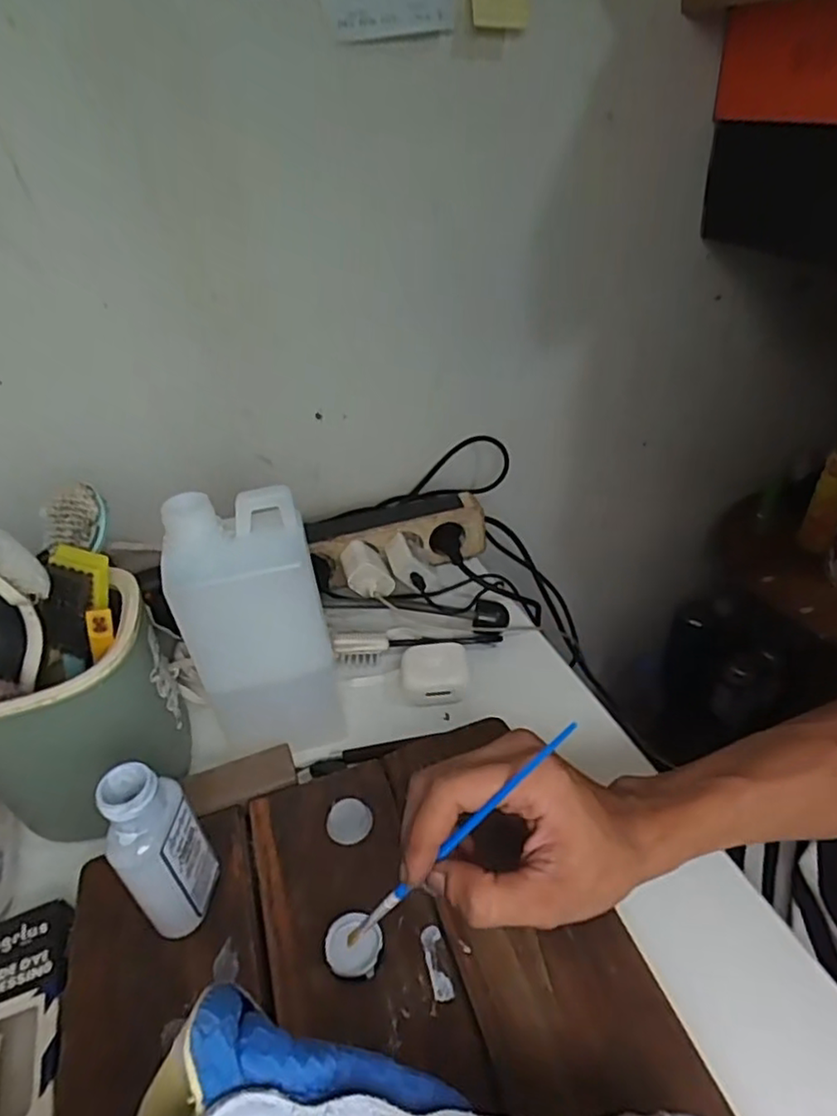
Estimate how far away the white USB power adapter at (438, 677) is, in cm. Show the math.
Endpoints: (399, 673), (469, 674)
Physical size ≈ 5.6 cm
Size in pixels = √((469 - 399)² + (674 - 673)²) = 70 px
Focal length ≈ 640 px
Distance from the camera = focal length × physical size / size in pixels = 640 × 5.6 / 70 = 51.2 cm
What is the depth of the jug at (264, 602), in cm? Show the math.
Endpoints: (198, 492), (259, 750)
Physical size ≈ 18.3 cm
Size in pixels = √((259 - 198)² + (750 - 492)²) = 265 px
Distance from the camera = focal length × physical size / size in pixels = 640 × 18.3 / 265 = 44.2 cm
